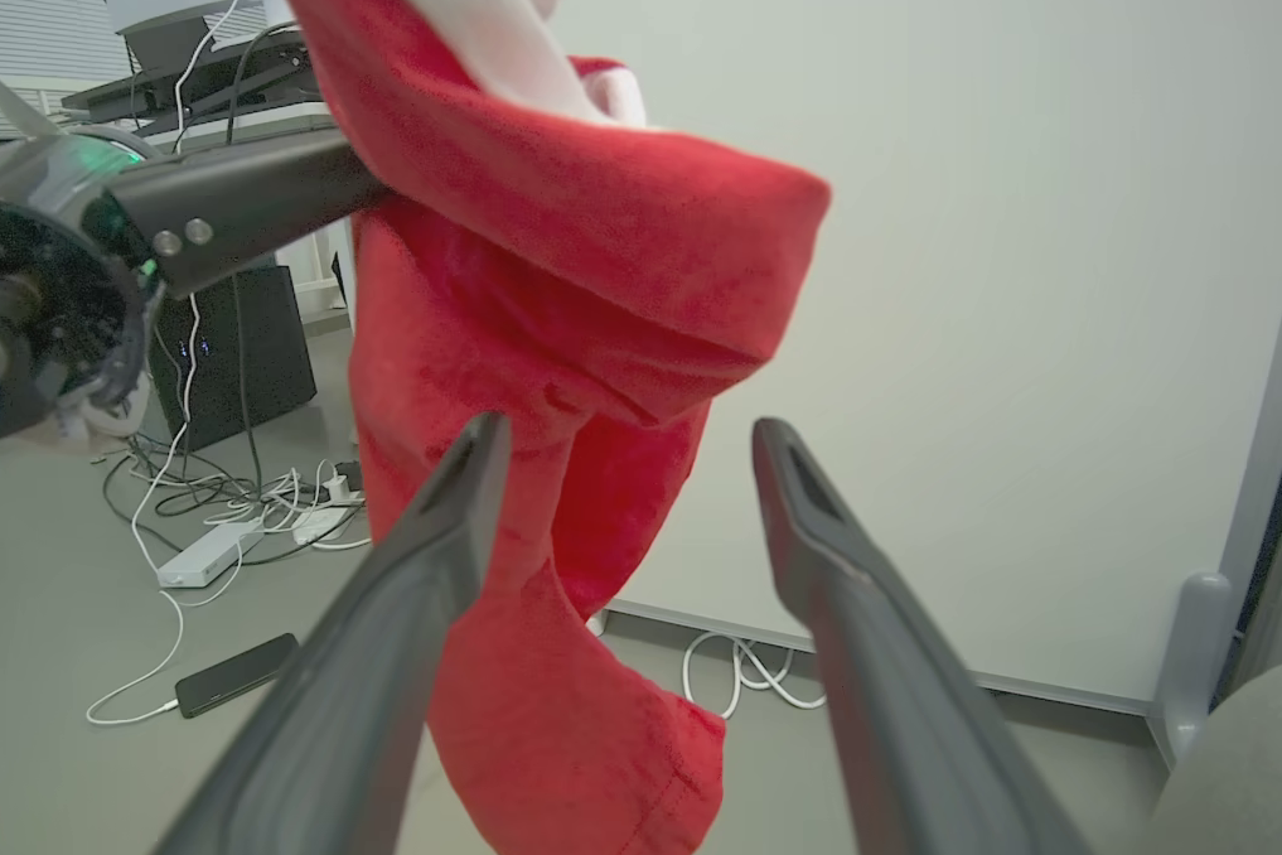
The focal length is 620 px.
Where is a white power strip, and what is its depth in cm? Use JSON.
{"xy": [206, 555], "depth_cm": 114.9}
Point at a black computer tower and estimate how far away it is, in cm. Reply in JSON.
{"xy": [276, 354], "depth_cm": 206.0}
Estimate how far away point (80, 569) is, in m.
1.18
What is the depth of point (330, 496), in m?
1.35
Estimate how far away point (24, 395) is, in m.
0.11
